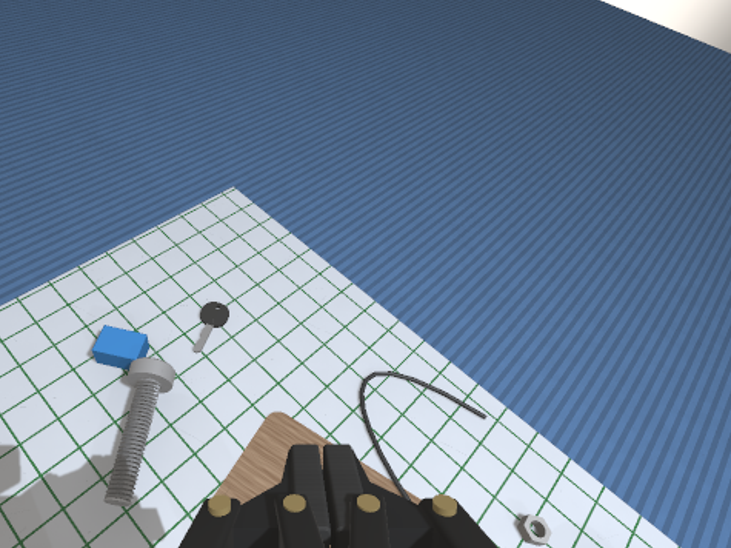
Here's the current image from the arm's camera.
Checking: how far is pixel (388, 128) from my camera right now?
208.0 centimetres.
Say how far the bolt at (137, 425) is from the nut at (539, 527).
I'd say 32.7 centimetres.
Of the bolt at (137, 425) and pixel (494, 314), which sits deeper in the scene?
Pixel (494, 314), it's more distant.
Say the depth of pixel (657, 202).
Its depth is about 221.6 centimetres.
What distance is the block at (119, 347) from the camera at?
It's about 33.9 centimetres away.
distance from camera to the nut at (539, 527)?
37.8 centimetres.
